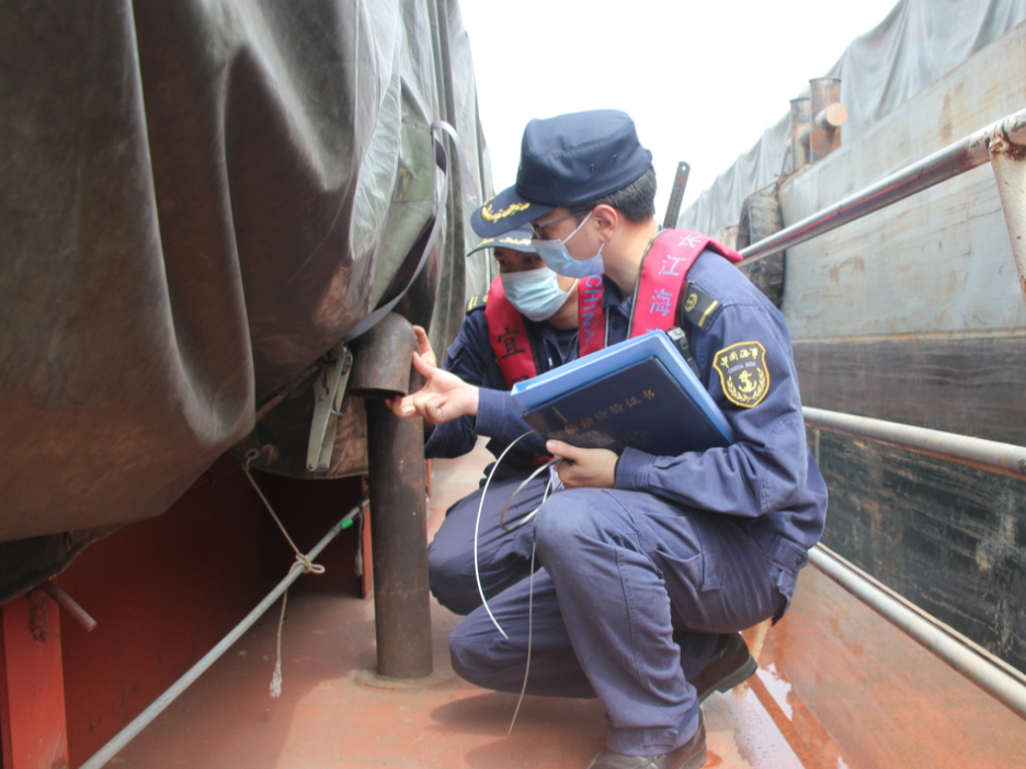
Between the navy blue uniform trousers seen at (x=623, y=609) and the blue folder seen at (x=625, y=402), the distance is 0.36 m.
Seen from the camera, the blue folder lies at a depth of 1.62 m.
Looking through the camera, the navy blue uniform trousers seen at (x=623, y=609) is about 1.62 m away.
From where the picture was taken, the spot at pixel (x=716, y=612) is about 1.71 m away.
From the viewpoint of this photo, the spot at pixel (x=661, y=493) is 1.66 m away.
